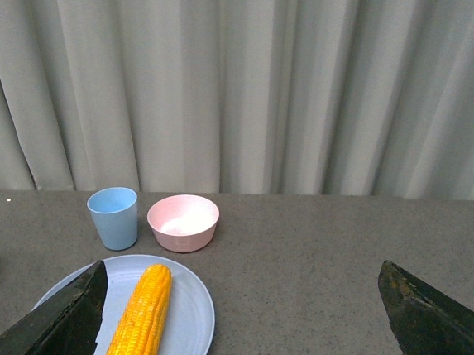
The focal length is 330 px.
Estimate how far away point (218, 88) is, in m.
0.613
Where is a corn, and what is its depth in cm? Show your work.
Pixel: (132, 350)
Edge pixels: (120, 319), (161, 335)
Apparent size = sqrt((161 - 120)^2 + (335 - 319)^2) = 44 px
Actual size: about 4.8 cm
Depth = focal length * actual size / apparent size = 330 * 4.8 / 44 = 36.0 cm
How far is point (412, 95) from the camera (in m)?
0.615
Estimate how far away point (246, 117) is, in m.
0.631
